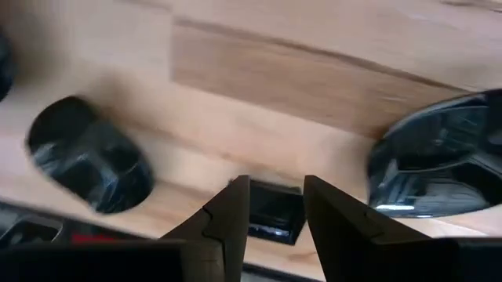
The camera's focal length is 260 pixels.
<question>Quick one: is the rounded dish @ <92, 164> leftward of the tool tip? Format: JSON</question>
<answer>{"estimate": true}</answer>
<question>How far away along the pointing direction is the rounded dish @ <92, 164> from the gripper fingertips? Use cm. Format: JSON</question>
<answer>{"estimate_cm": 5.8}</answer>
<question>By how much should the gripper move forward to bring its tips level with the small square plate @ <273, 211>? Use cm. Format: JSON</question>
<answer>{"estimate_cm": 7.3}</answer>
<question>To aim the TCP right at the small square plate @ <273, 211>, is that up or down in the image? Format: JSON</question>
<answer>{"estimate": "down"}</answer>
